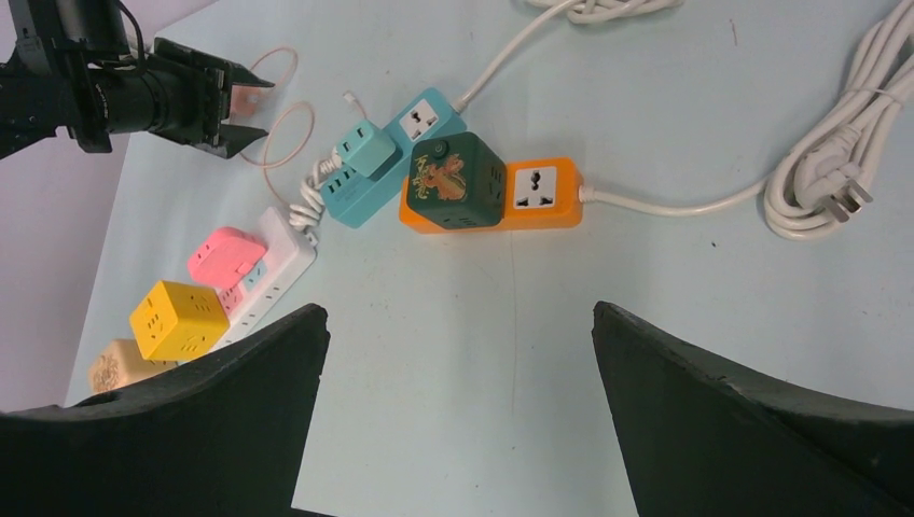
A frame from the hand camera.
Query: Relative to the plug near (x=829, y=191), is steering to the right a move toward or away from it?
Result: Toward.
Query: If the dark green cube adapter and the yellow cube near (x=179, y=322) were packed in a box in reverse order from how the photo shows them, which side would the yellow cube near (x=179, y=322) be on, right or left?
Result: Right.
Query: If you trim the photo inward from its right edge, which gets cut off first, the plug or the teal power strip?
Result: The plug.
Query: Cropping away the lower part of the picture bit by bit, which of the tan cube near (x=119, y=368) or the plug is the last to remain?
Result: The plug.
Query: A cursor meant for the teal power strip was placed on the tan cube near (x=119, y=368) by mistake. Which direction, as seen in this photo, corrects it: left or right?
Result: Right.
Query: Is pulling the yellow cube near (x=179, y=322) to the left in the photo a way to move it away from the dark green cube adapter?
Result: Yes.
